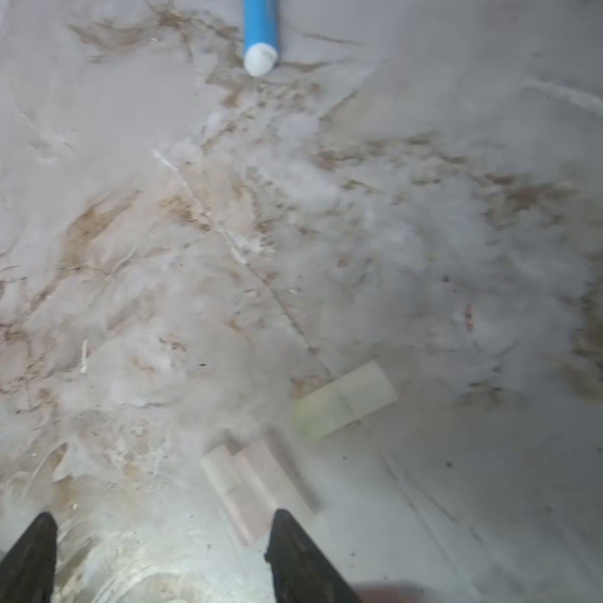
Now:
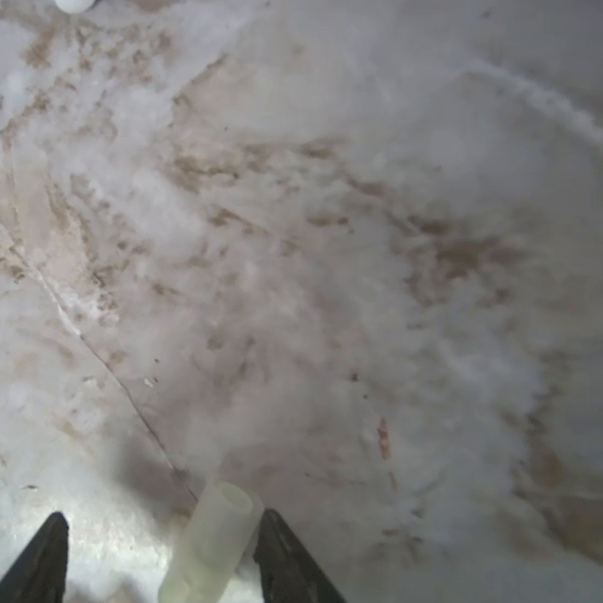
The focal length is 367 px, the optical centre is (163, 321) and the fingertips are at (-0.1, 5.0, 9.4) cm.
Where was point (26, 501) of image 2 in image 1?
[197, 375]
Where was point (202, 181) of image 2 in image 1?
[337, 164]
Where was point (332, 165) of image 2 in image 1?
[429, 148]
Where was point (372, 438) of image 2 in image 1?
[460, 319]
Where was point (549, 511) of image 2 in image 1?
out of view
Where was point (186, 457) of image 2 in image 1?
[318, 339]
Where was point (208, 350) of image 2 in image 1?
[337, 267]
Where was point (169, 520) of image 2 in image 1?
[303, 383]
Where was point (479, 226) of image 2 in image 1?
[537, 177]
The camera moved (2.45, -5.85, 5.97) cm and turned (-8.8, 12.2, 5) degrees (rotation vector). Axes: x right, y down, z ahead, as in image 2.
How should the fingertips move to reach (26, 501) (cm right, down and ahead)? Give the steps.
Same point in image 1: (197, 375)
Lens distortion: small
Without the rotation = (197, 375) rotated by (8.8, -12.2, -5) degrees = (121, 318)
Shift in y = 318 - 501 = -183 px
Pixels from centre = 318 - 321 = -3 px
Depth = (focal length · move down - pixels from centre · move ahead) / shift = (367 · (-5.85) - (-3) · 5.97) / (-183) = (-2146.95 - (-17.91)) / (-183) = -2129.04 / (-183) = 11.6 cm
Right of the camera ≈ -4.3 cm
Down from the camera ≈ 5.4 cm
Offset = (right, down, depth) - fingertips = (-4.3, 5.4, 11.6) - (-0.1, 5.0, 9.4) = (-4.2, 0.4, 2.2) cm
Between the fingers? no
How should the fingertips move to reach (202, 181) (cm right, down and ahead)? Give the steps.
Same point in image 1: (337, 164)
Lens distortion: small, but non-square pixels can throw off triangulation
Estimated depth ≈ 10.2 cm
Right of the camera ≈ 1.1 cm
Down from the camera ≈ -3.6 cm
Offset = (right, down, depth) - fingertips = (1.1, -3.6, 10.2) - (-0.1, 5.0, 9.4) = (1.2, -8.6, 0.8) cm
Between the fingers? no
